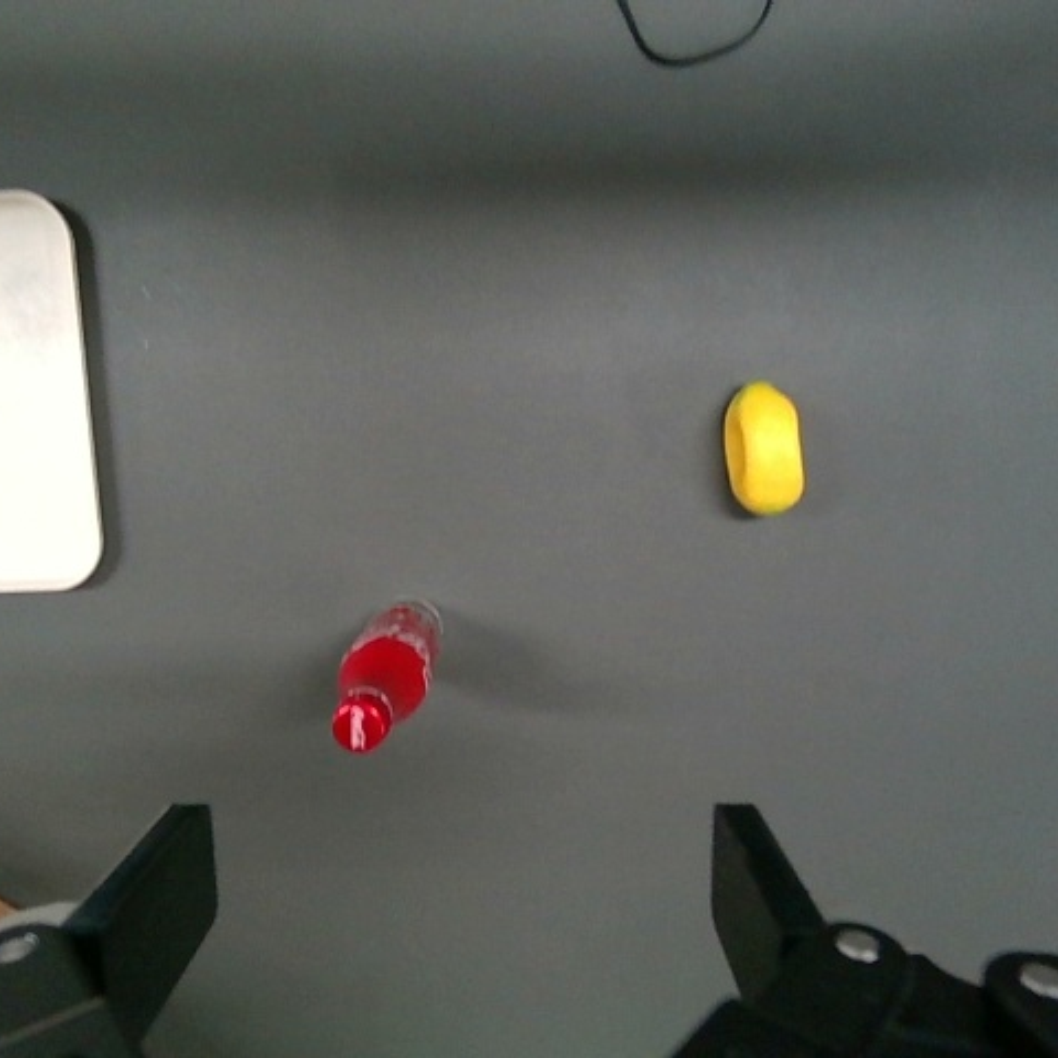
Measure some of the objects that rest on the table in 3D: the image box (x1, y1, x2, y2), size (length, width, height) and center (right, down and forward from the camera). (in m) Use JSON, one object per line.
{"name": "red bottle", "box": [333, 600, 441, 754], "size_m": [0.043, 0.042, 0.189], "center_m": [-0.079, 0.074, 0.507]}
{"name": "yellow computer mouse", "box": [723, 381, 805, 516], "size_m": [0.085, 0.041, 0.051], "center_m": [0.151, -0.053, 0.563]}

